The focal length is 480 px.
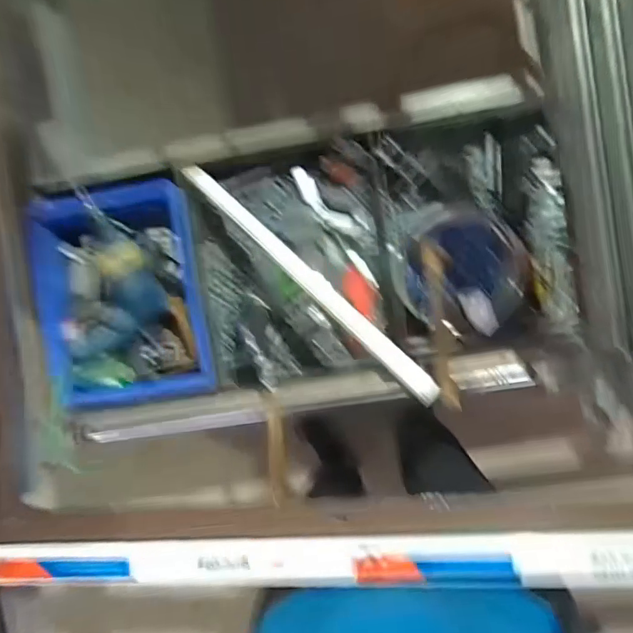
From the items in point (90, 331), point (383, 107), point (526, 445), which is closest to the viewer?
point (90, 331)

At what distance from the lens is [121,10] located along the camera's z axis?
1.268 metres

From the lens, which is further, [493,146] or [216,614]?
[216,614]

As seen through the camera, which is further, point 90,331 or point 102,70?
point 102,70

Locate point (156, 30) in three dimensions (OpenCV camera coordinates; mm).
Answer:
(-443, -791, 1322)

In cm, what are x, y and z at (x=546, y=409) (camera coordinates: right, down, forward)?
(57.6, 23.3, 119.5)

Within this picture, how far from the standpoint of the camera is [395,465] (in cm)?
120.1

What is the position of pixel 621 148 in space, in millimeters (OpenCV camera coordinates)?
(323, -178, 505)

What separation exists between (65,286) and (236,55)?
2.903 feet

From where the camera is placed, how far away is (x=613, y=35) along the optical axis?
50.4cm

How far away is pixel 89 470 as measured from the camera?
69.4cm

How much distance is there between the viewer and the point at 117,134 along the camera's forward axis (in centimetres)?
131.2

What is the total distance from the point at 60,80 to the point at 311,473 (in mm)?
1107

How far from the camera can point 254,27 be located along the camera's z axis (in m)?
1.361

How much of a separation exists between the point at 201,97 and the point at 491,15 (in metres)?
0.816

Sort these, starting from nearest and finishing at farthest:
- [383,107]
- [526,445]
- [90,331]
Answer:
[90,331] → [526,445] → [383,107]

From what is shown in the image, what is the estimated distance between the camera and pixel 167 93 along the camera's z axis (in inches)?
54.14

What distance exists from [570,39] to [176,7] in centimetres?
117.1

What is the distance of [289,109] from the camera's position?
4.702 ft

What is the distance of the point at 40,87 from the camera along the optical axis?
1.014m

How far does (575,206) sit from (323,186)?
44.4 centimetres

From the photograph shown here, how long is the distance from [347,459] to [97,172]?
968mm
